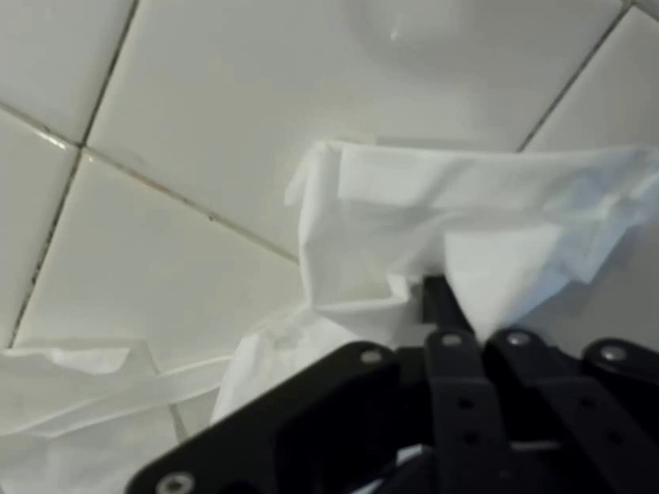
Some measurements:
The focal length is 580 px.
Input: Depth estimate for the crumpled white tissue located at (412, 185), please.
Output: 156 millimetres
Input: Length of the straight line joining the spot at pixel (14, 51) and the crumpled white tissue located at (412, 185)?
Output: 117 millimetres
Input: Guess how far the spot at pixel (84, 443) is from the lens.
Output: 218 millimetres
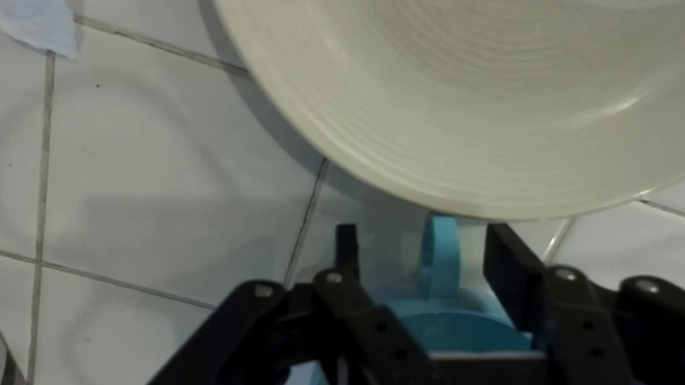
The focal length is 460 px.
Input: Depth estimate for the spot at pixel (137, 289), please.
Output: 217 millimetres
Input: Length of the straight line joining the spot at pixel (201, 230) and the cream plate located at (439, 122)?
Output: 113 millimetres
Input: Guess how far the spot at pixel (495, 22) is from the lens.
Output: 169 millimetres
